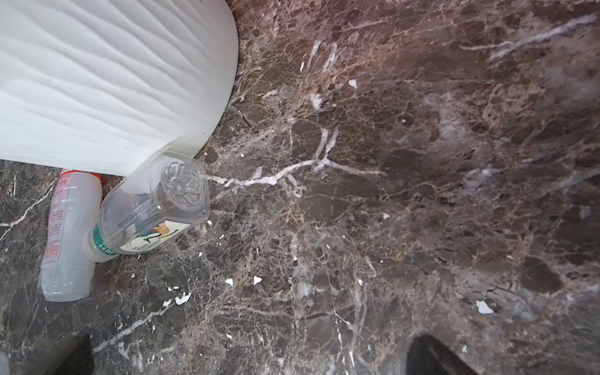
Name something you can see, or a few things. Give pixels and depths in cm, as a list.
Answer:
- table [486,171]: 21.1 cm

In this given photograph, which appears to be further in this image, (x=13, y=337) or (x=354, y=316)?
(x=13, y=337)

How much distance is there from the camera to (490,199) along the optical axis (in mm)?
207

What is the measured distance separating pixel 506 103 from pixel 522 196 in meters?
0.052

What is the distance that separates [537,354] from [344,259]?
106 mm

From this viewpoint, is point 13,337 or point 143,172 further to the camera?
point 13,337

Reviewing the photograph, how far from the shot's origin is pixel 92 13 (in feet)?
0.556

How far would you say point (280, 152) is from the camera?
273 millimetres

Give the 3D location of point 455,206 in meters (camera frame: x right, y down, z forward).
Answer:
(0.092, 0.010, 0.214)

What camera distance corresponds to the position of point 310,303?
0.798 feet

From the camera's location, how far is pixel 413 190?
0.226 metres

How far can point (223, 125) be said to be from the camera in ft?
1.000

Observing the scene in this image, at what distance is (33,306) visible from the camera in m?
0.411

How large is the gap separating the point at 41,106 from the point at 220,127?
0.511 feet

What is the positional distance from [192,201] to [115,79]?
11.0 centimetres

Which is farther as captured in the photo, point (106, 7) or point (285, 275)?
point (285, 275)

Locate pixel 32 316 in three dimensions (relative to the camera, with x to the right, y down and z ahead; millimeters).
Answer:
(-380, 172, 406)

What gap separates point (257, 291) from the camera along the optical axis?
0.264m
